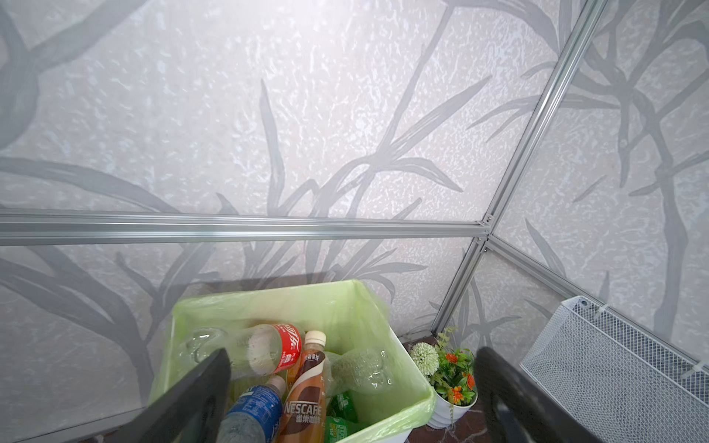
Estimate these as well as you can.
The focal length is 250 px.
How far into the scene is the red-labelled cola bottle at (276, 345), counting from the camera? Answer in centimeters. 35.2 centimeters
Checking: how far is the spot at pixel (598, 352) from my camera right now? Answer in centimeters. 48.9 centimeters
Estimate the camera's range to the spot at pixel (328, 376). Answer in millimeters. 362 millimeters
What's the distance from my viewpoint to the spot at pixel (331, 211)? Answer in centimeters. 49.7 centimeters
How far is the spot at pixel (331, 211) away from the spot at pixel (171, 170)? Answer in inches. 10.4 inches
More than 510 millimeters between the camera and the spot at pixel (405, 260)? Yes
